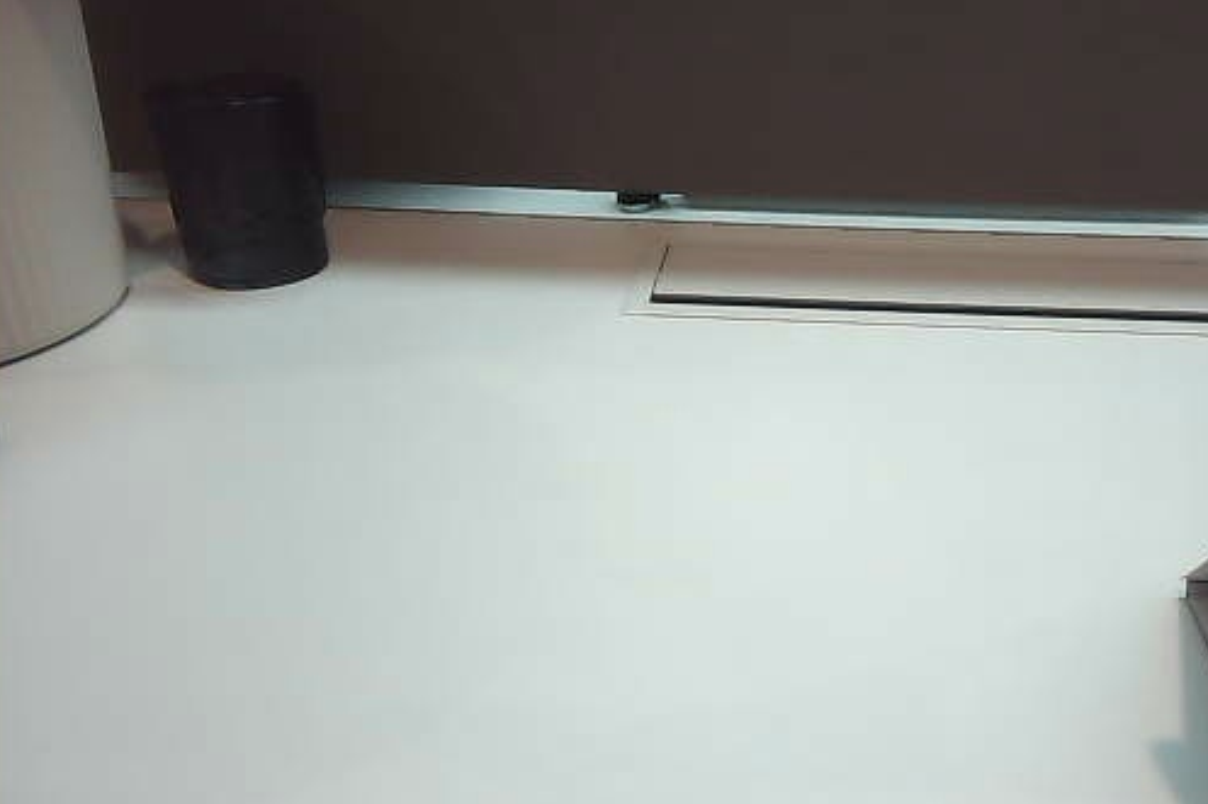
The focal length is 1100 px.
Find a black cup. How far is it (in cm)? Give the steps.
Location: (249, 180)
Edges: (227, 79), (254, 291)
Size in pixels = √((254 − 227)² + (291 − 79)²) = 214 px
Physical size ≈ 10.8 cm
Distance from the camera = focal length × physical size / size in pixels = 1100 × 10.8 / 214 = 55.5 cm
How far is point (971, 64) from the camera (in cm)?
62.3
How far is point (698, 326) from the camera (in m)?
0.55
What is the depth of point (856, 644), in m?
0.35
